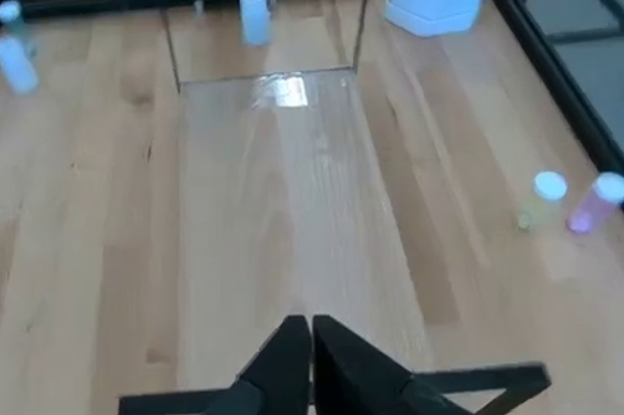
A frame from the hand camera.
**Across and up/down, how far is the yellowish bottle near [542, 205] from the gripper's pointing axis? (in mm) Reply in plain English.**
To line the gripper up with the yellowish bottle near [542, 205] in its own frame, it should move 250 mm to the right and 52 mm down.

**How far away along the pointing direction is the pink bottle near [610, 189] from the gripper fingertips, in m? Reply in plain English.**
The gripper's remaining advance to be level with the pink bottle near [610, 189] is 0.319 m.

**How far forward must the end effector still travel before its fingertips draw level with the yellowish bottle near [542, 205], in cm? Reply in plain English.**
For the fingertips to be even with the yellowish bottle near [542, 205], the arm must advance 33.2 cm.

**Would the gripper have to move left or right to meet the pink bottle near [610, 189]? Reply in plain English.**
The pink bottle near [610, 189] lies to the gripper's right.

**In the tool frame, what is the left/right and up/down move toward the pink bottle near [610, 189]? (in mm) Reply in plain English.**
The sideways and vertical offset from the gripper's axis to the pink bottle near [610, 189] is 301 mm to the right and 34 mm down.

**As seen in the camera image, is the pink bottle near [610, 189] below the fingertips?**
No.

